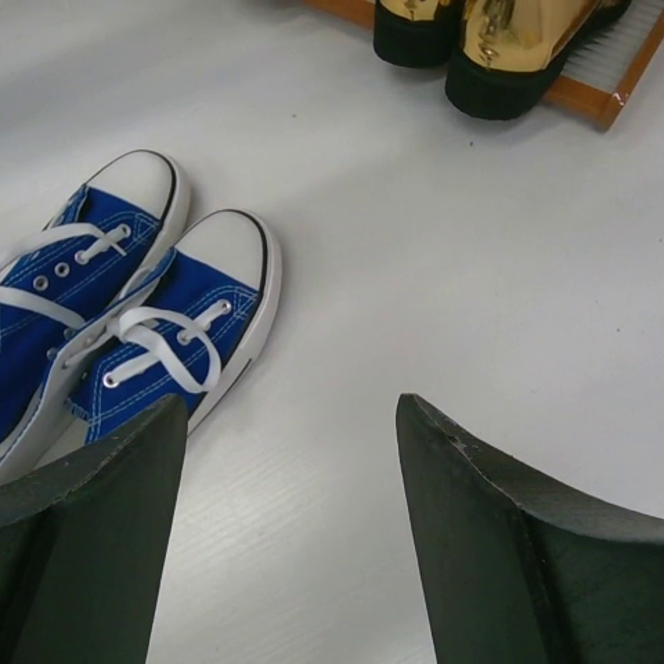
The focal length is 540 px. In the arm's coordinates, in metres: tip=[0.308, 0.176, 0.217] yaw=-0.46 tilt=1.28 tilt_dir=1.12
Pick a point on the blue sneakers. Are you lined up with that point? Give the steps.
Blue sneakers: at (98, 327)
Where the gripper would land, going straight down: (310, 498)
Error right in the picture ≈ -0.119 m
Error up in the picture ≈ 0.087 m
Picture right, in the arm's axes = (cos(yaw), sin(yaw)) = (cos(-0.46), sin(-0.46)) = (0.896, -0.444)
Picture up, in the arm's axes = (-sin(yaw), cos(yaw)) = (0.444, 0.896)
Move = error right * picture right + error up * picture up = -0.119 * (0.896, -0.444) + 0.087 * (0.444, 0.896) = (-0.068, 0.131) m
New position = tip + move = (0.308, 0.176) + (-0.068, 0.131) = (0.240, 0.307) m
Length of the move = sqrt((-0.068)^2 + 0.131^2) = 0.148 m
Lined up (within 0.02 m)? 0.148 >= 0.02, so no
